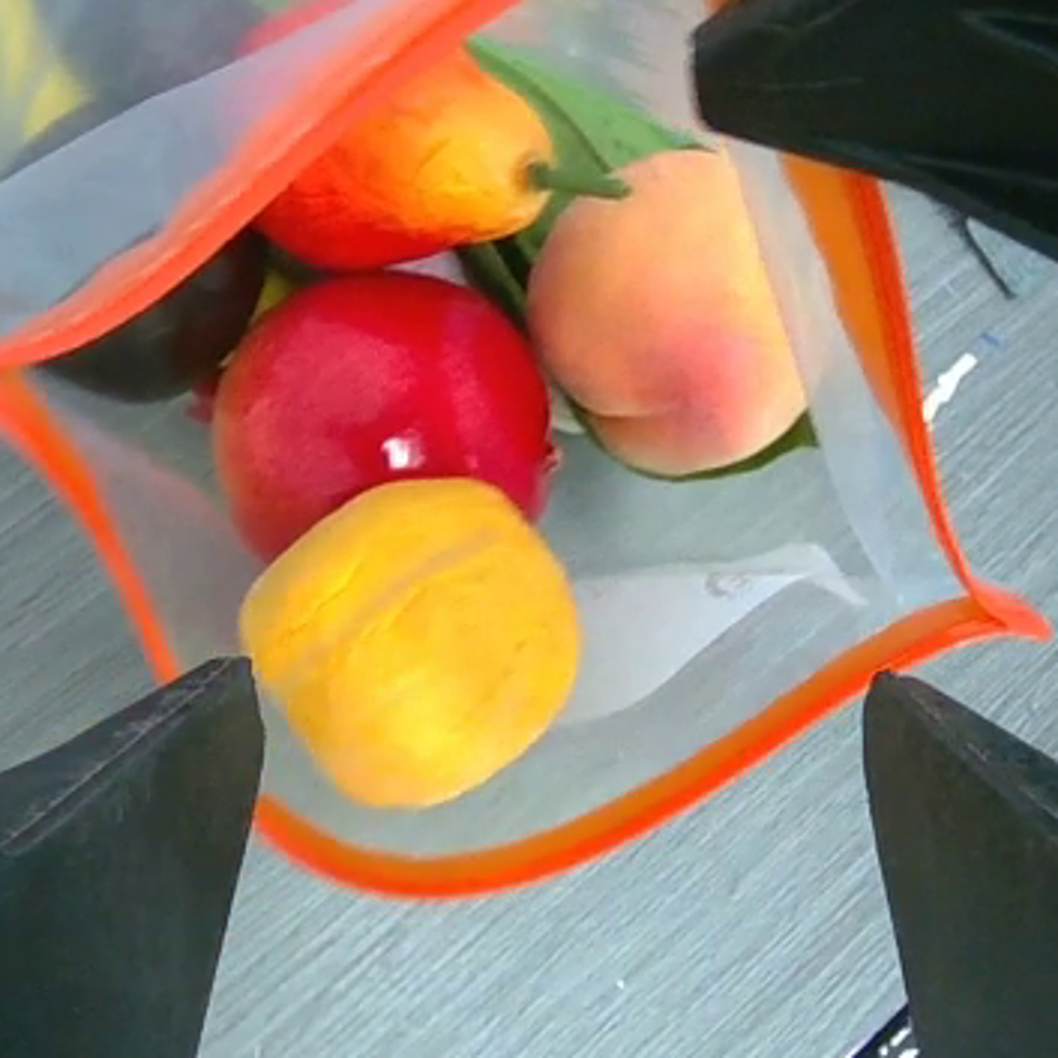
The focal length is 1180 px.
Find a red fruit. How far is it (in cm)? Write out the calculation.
Pixel: (379, 379)
Endpoints: (213, 432), (542, 382)
Size in pixels = sqrt((542 - 213)**2 + (432 - 382)**2) = 333 px
True size ~ 7.2 cm
Depth = focal length * true size / size in pixels = 1180 * 7.2 / 333 = 25.5 cm
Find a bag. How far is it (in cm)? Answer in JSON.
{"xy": [91, 304], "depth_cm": 15.0}
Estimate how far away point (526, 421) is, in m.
0.260
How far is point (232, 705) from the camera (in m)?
0.136
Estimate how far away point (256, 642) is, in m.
0.212
